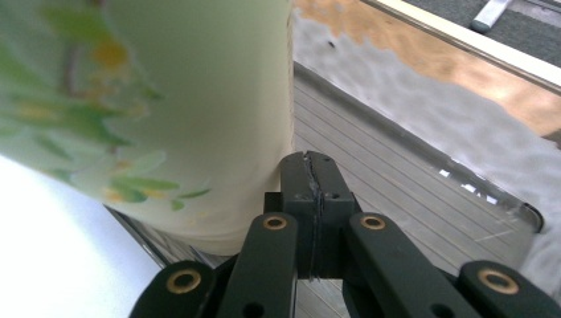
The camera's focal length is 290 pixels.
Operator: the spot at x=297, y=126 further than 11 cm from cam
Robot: yes
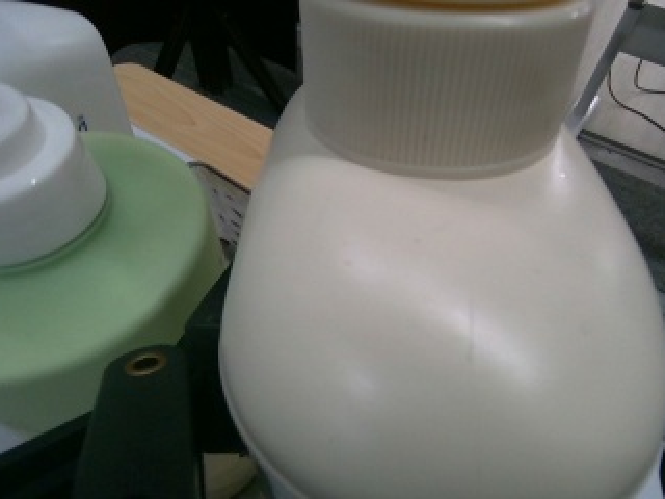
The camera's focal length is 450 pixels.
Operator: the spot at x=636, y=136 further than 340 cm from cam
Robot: no
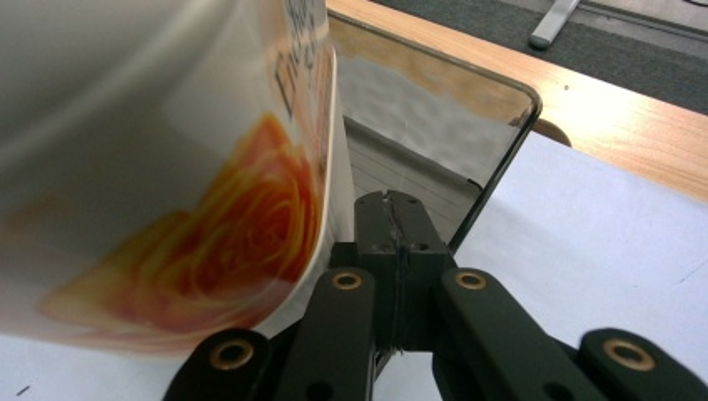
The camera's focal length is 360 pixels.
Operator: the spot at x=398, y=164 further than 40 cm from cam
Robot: no
